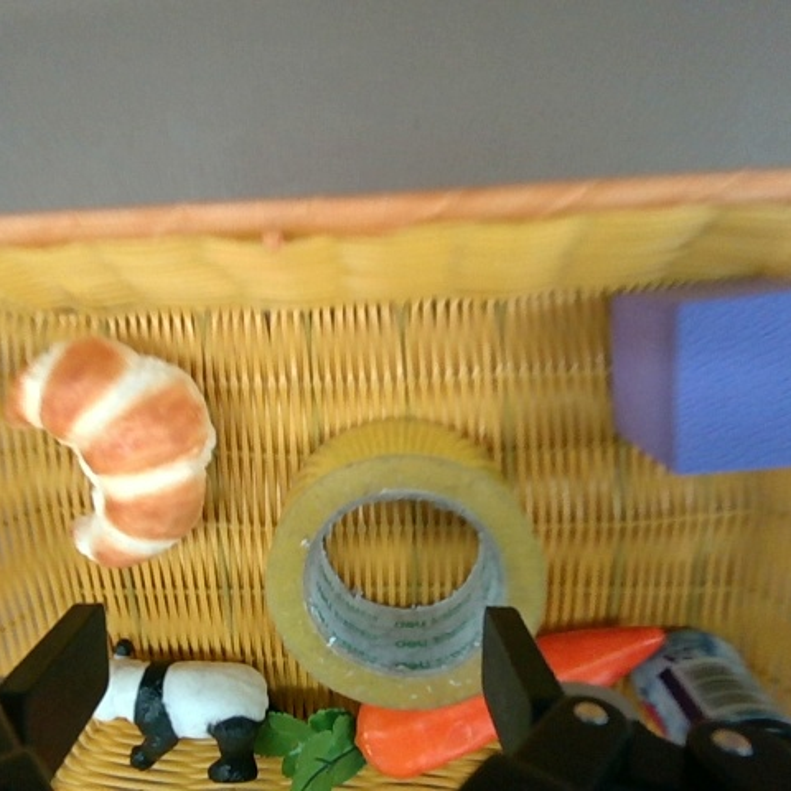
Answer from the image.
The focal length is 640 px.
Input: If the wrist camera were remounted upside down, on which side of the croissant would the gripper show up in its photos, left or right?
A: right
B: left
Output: B
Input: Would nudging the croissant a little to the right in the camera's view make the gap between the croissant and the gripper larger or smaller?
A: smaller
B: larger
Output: A
